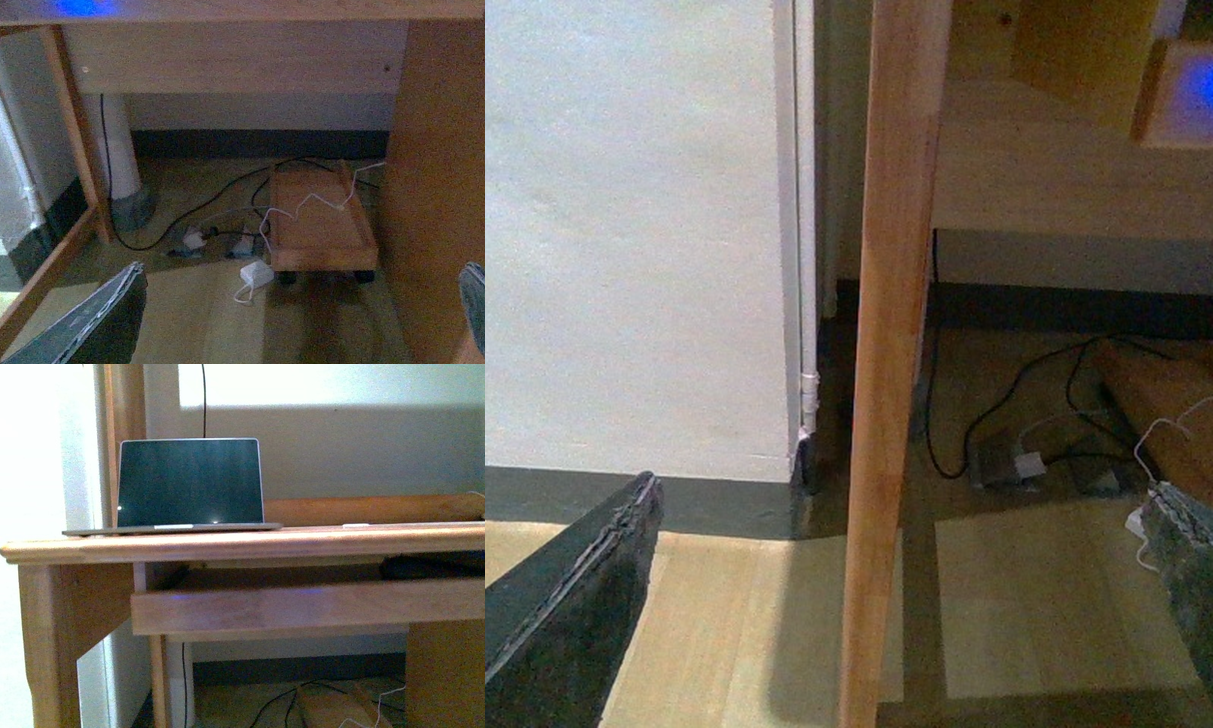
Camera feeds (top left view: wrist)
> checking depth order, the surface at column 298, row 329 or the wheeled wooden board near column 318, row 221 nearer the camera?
surface at column 298, row 329
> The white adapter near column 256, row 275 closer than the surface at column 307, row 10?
no
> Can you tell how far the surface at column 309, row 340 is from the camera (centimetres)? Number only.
76.7
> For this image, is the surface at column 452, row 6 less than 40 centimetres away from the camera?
yes
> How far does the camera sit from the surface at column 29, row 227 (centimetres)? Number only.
97.1
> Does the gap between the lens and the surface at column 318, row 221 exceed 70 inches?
no
